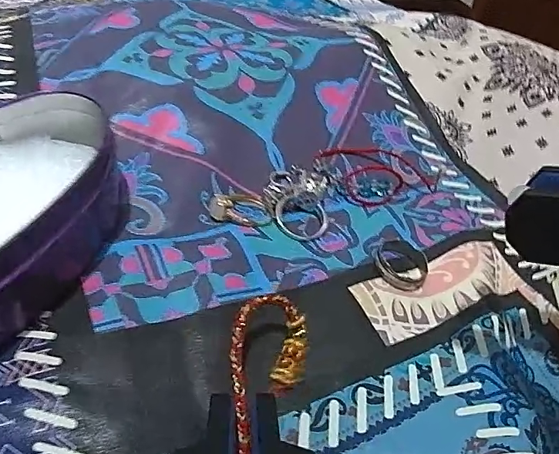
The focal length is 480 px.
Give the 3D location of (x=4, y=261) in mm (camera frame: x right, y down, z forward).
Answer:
(-75, 8, 113)

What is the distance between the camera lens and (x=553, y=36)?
164.3 centimetres

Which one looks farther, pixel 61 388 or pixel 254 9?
pixel 254 9

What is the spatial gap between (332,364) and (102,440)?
73mm

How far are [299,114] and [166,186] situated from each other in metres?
0.075

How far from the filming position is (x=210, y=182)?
192mm

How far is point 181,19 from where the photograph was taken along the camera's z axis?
252 mm

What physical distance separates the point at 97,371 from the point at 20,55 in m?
0.177

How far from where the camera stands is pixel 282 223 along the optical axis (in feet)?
0.608

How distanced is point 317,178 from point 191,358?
10.6 centimetres

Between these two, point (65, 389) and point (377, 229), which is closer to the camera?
point (65, 389)

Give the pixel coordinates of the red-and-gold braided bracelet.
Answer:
[237, 359]

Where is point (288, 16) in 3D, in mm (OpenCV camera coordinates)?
(8, -144, 301)

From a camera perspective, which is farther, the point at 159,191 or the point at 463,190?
the point at 463,190

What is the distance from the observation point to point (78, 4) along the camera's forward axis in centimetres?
25.5

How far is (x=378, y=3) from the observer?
0.556m

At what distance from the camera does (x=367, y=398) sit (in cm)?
13.6

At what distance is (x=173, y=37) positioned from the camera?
9.19 inches
